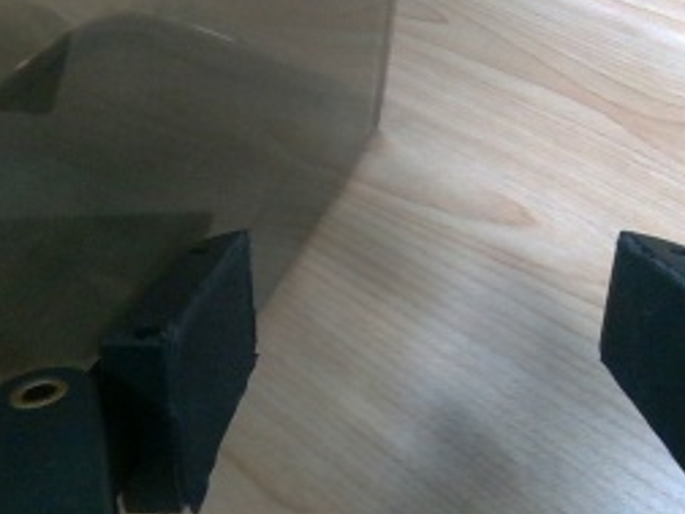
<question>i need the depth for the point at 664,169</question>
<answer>~169 mm.</answer>
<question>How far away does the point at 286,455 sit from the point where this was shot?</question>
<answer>~131 mm.</answer>
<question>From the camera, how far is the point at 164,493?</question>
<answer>~73 mm.</answer>
